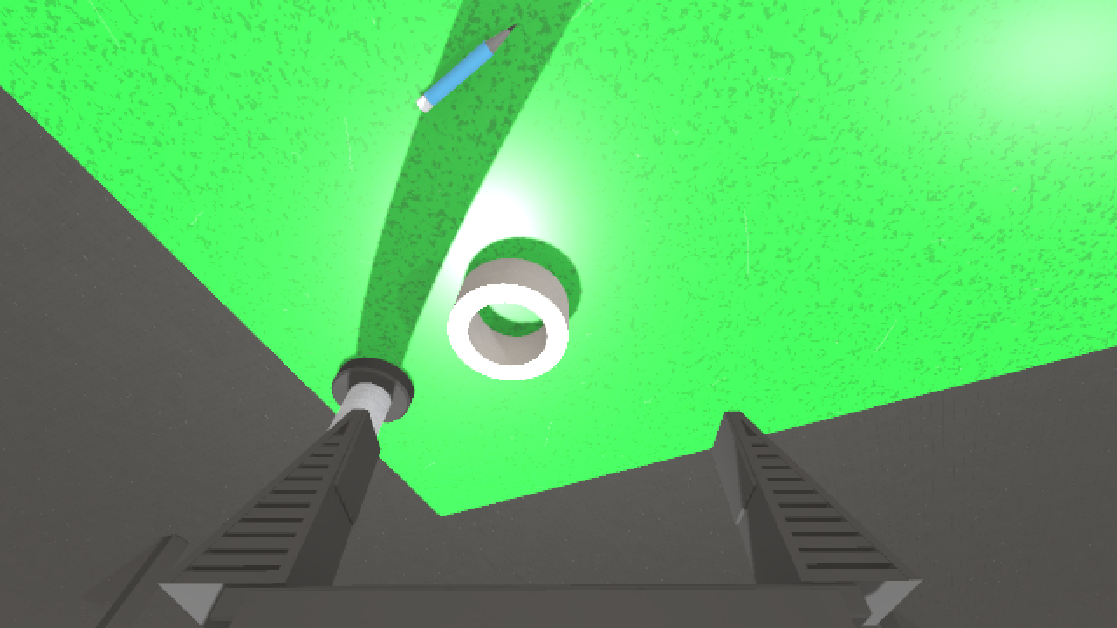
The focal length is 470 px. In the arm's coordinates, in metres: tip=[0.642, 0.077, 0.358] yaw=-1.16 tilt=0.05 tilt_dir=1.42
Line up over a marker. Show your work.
Marker: pixel (461, 70)
Spot straight below the gripper: (566, 142)
Gap right in the picture ≈ -0.079 m
Gap up in the picture ≈ 0.053 m
Picture right, in the arm's axes = (cos(yaw), sin(yaw)) = (cos(-1.16), sin(-1.16)) = (0.399, -0.917)
Picture up, in the arm's axes = (-sin(yaw), cos(yaw)) = (0.917, 0.399)
Move = gap right · picture right + gap up · picture up = -0.079 · (0.399, -0.917) + 0.053 · (0.917, 0.399) = (0.017, 0.094) m
New position = tip + move = (0.642, 0.077) + (0.017, 0.094) = (0.659, 0.171) m
Length of the move = √(0.017² + 0.094²) = 0.096 m
Lined up before moving (within 0.02 m)? 0.096 ≥ 0.02, so no
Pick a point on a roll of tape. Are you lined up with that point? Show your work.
Roll of tape: pixel (500, 346)
Spot straight below the gripper: (566, 142)
Gap right in the picture ≈ -0.064 m
Gap up in the picture ≈ -0.202 m
Picture right, in the arm's axes = (cos(yaw), sin(yaw)) = (cos(-1.16), sin(-1.16)) = (0.399, -0.917)
Picture up, in the arm's axes = (-sin(yaw), cos(yaw)) = (0.917, 0.399)
Move = gap right · picture right + gap up · picture up = -0.064 · (0.399, -0.917) + (-0.202) · (0.917, 0.399) = (-0.211, -0.022) m
New position = tip + move = (0.642, 0.077) + (-0.211, -0.022) = (0.431, 0.055) m
Length of the move = √((-0.211)² + (-0.022)²) = 0.212 m
Lined up (within 0.02 m)? 0.212 ≥ 0.02, so no
